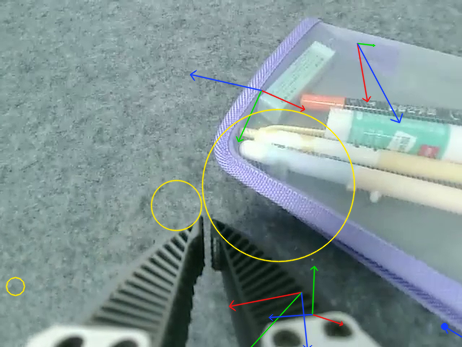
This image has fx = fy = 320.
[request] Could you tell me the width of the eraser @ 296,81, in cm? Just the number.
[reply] 2
